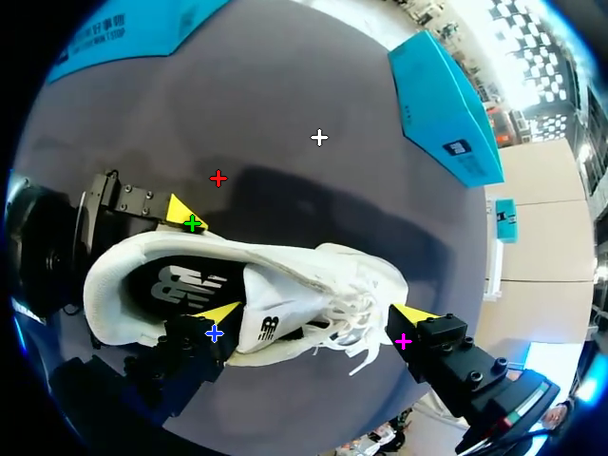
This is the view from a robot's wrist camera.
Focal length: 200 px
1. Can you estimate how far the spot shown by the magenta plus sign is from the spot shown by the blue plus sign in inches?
Roughly 3.6 in.
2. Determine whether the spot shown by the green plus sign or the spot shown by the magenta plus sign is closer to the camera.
The spot shown by the magenta plus sign.
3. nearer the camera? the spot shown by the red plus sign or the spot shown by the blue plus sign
The spot shown by the blue plus sign.
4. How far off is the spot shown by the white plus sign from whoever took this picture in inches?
Roughly 9.0 in.
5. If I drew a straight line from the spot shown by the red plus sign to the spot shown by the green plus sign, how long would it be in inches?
Roughly 2.4 in.
